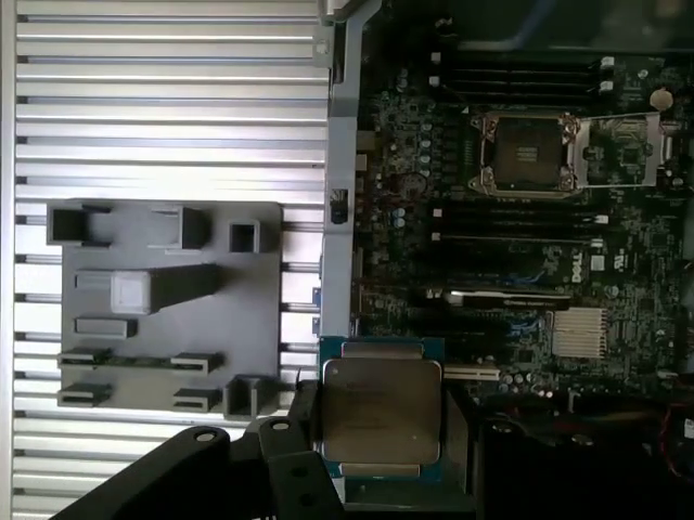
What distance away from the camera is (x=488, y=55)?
380 mm

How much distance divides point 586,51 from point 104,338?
523 millimetres

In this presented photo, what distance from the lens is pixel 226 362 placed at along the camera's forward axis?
1.370ft

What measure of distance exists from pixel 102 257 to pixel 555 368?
1.459 ft

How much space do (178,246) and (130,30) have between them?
22.7 cm

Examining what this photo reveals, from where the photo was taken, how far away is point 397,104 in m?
0.386

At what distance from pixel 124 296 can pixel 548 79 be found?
1.272ft

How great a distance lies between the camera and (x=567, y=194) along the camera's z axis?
38.1 cm

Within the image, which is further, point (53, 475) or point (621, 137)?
point (53, 475)

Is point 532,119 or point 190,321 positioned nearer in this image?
point 532,119

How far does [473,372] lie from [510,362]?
0.131 ft

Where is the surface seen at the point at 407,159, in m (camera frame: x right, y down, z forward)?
(0.053, -0.095, 0.386)

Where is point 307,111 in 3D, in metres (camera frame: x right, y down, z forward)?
(-0.039, -0.148, 0.411)

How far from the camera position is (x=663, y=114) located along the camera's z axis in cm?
37.7

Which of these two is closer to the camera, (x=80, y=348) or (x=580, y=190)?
(x=580, y=190)

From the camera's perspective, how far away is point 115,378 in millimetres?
422

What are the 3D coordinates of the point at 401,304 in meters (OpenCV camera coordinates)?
(0.049, 0.036, 0.392)

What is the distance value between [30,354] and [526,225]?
50.5 cm

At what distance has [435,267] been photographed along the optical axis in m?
0.389

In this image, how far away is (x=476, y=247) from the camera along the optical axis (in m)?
0.386

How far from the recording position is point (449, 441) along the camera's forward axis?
0.148m
